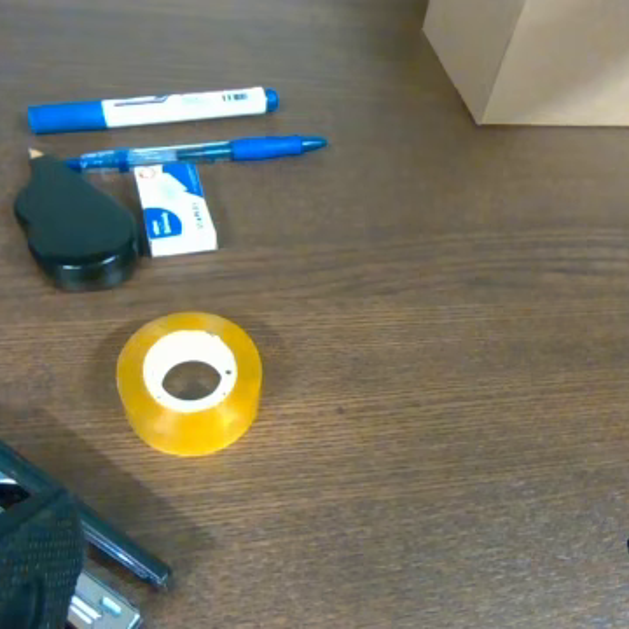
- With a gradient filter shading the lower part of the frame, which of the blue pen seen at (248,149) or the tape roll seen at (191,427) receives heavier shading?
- The tape roll
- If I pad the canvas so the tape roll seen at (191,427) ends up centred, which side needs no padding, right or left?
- Right
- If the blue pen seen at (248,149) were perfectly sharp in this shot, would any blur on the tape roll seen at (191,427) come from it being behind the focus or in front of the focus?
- In front of the focus
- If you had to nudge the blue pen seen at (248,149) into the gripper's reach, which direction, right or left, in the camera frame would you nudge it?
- Right
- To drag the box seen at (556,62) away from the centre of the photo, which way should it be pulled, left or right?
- Right
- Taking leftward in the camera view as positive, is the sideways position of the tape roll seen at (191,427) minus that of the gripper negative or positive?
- Positive
